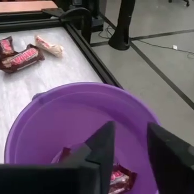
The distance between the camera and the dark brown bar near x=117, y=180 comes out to 20cm.
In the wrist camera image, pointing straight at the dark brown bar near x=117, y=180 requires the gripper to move down.
